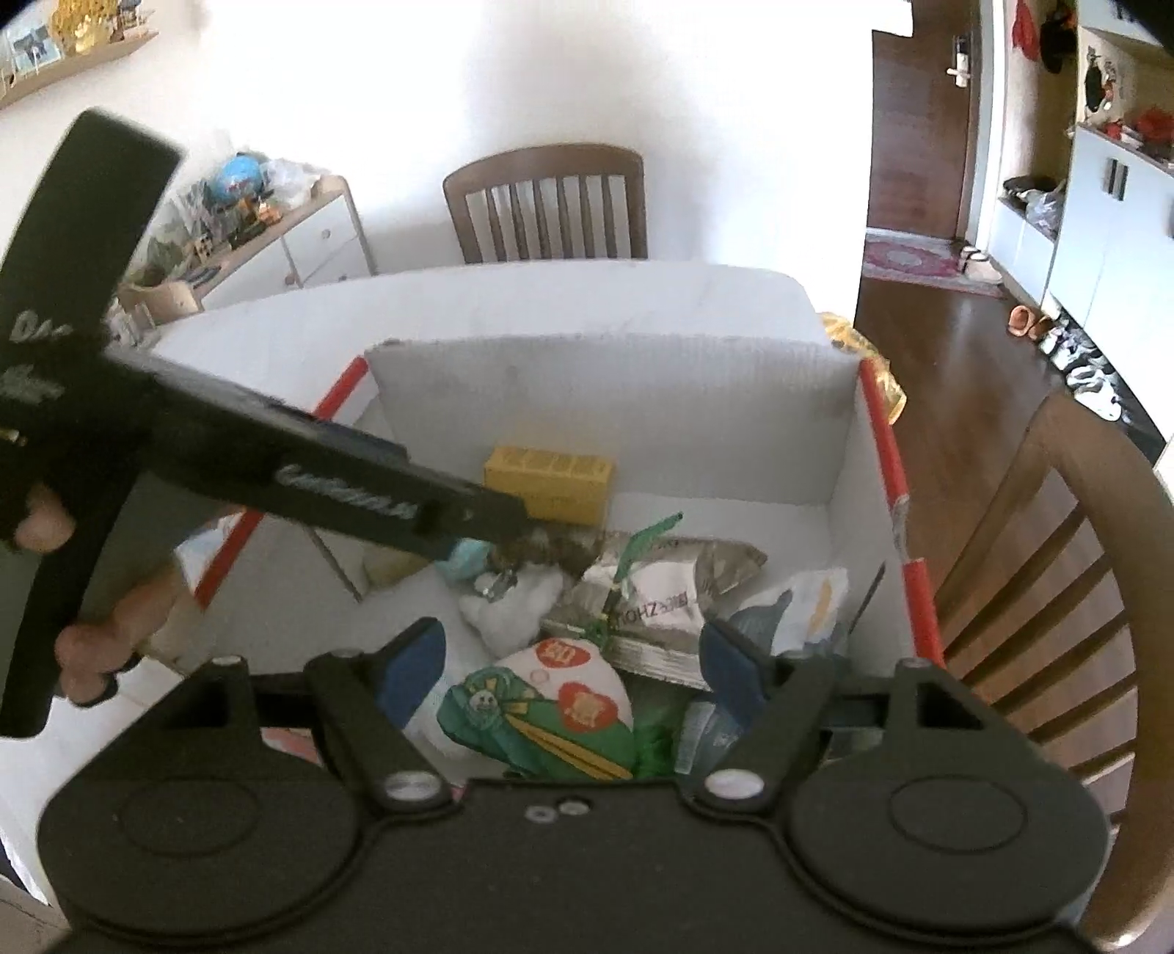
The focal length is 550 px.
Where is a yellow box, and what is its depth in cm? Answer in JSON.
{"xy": [564, 488], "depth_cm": 29.7}
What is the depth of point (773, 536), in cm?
29.6
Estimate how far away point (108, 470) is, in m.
0.10
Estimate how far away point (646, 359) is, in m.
0.27
